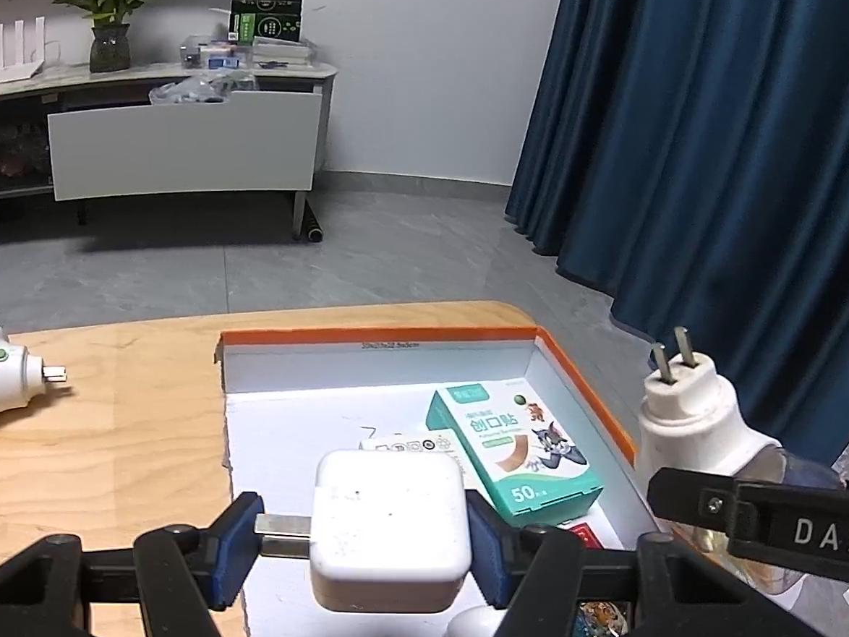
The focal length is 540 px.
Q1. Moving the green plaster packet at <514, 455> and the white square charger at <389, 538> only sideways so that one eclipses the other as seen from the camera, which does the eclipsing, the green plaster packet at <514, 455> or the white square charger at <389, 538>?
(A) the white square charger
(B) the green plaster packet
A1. A

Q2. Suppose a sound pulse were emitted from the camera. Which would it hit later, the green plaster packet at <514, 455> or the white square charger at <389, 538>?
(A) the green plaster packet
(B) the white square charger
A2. A

